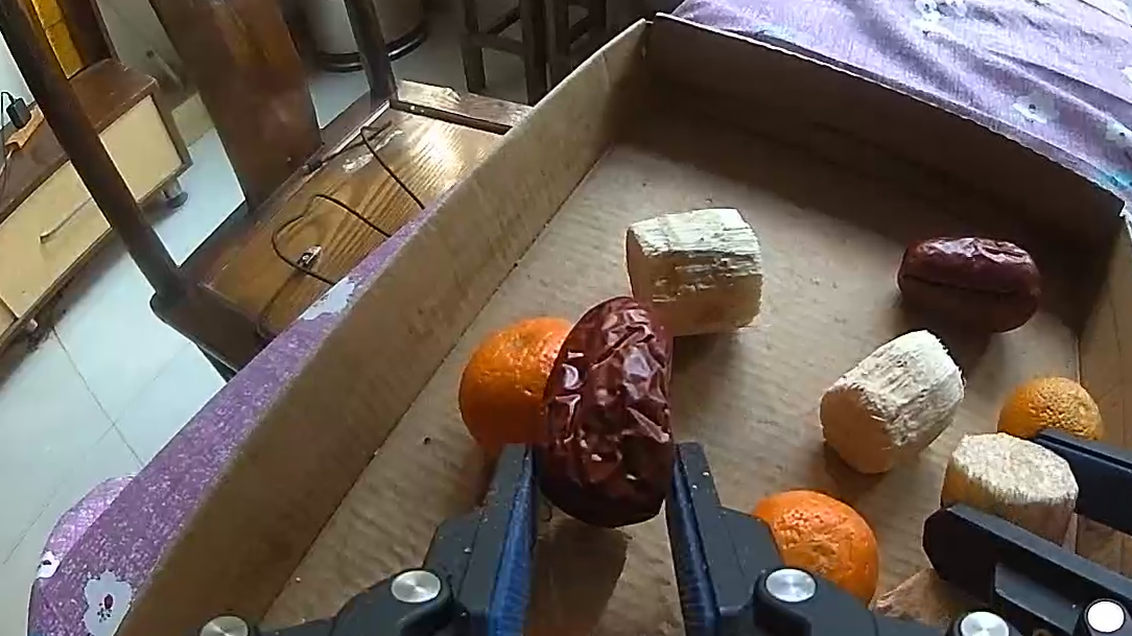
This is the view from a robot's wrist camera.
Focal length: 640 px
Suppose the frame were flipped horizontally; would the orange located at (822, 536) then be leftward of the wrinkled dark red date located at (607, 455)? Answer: yes
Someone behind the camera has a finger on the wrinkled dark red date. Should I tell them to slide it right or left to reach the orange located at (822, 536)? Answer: right
